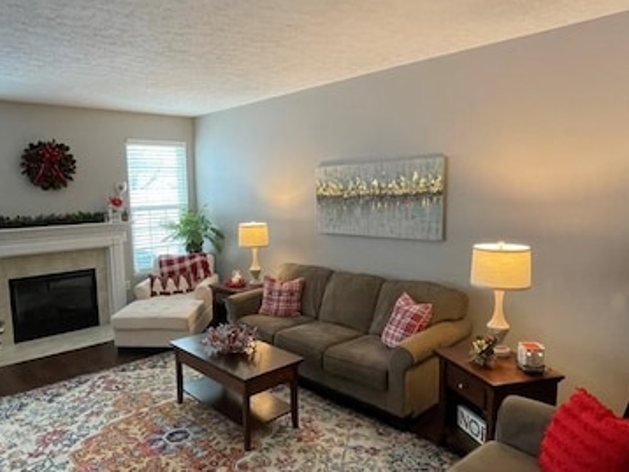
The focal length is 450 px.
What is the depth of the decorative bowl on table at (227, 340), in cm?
309.5
